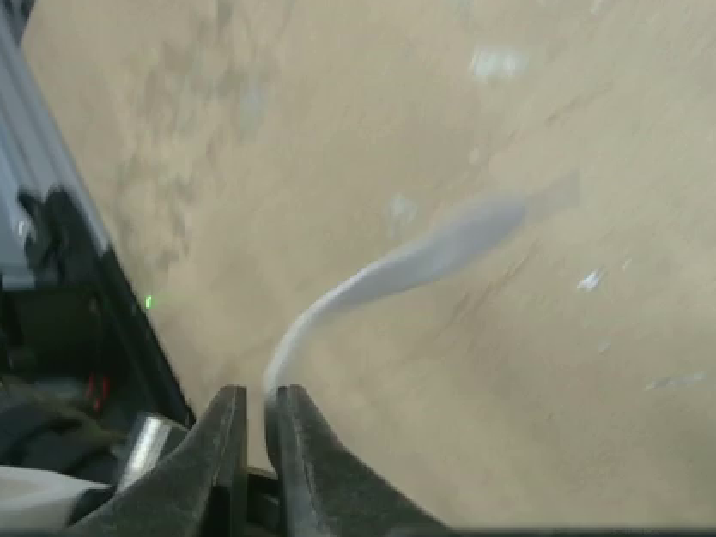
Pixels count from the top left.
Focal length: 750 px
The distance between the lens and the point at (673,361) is 0.25 metres.
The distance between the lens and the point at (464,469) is 0.30 metres.
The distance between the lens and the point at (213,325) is 0.40 metres.
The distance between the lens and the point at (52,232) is 0.49 metres.
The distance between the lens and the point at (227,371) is 0.39 metres.
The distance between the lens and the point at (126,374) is 0.44 metres.
